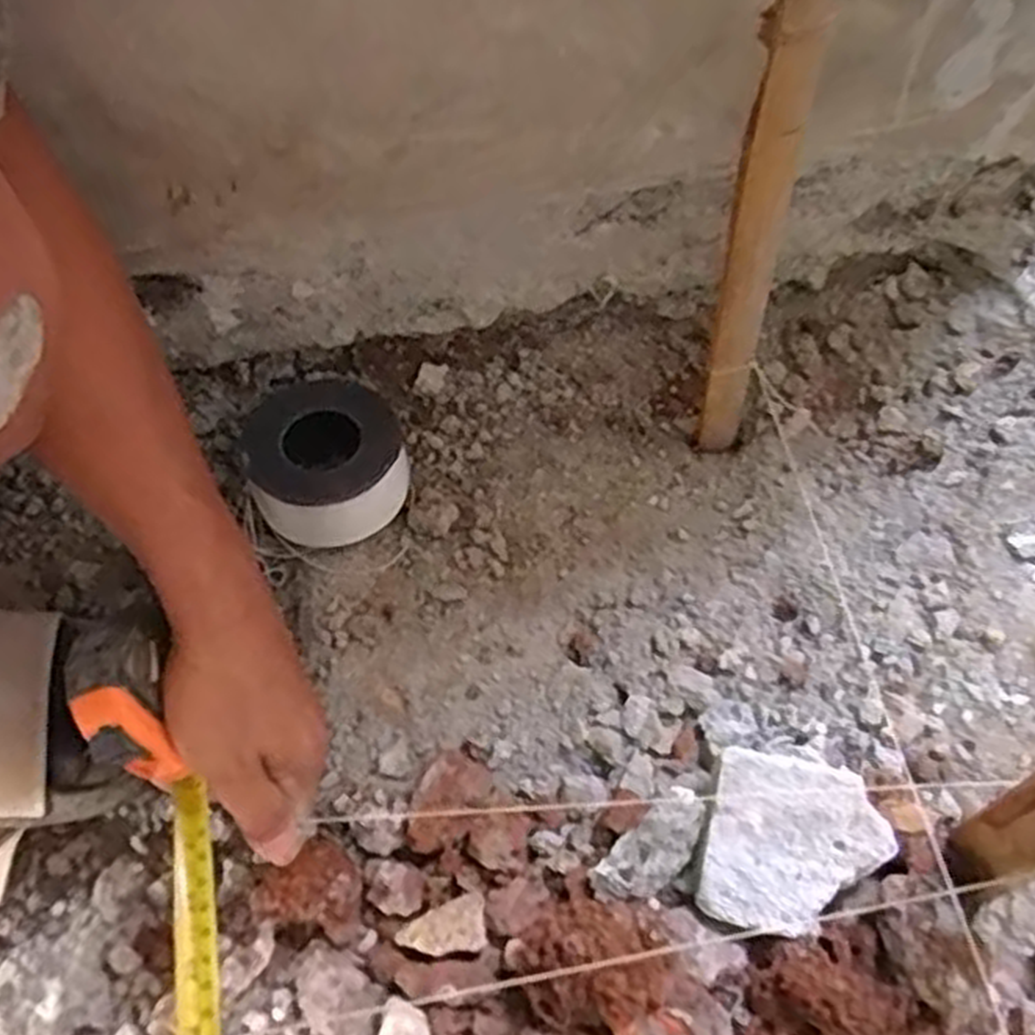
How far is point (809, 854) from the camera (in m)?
0.43
